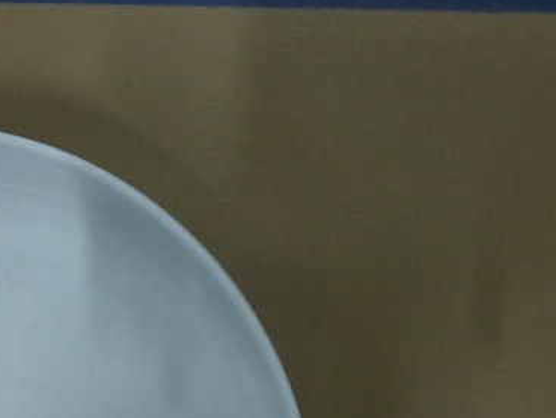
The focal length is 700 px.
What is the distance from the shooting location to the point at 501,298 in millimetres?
212

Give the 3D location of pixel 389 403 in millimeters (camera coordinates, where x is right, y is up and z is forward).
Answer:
(35, -60, 216)

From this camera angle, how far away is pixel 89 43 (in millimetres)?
221

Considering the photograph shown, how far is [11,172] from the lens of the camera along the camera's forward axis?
0.201m

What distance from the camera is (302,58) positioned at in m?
0.215

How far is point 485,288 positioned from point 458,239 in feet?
0.056

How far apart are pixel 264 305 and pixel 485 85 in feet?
0.311

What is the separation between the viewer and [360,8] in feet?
0.700

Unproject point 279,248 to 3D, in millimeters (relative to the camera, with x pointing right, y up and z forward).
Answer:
(0, -12, 218)

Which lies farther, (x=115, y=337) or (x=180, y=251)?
(x=115, y=337)

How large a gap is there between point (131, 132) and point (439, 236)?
3.99 inches

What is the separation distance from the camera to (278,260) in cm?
21.8

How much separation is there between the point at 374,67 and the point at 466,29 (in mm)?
29

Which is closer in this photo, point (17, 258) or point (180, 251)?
point (180, 251)

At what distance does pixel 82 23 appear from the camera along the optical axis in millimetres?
221

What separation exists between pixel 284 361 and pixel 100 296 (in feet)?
0.200

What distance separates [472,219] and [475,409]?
0.058 m

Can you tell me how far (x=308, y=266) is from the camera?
21.8cm

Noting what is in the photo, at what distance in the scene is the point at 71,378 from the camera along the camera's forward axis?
0.711ft

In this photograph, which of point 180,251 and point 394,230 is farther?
point 394,230

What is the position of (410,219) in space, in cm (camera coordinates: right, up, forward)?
(4.0, -0.3, 21.4)
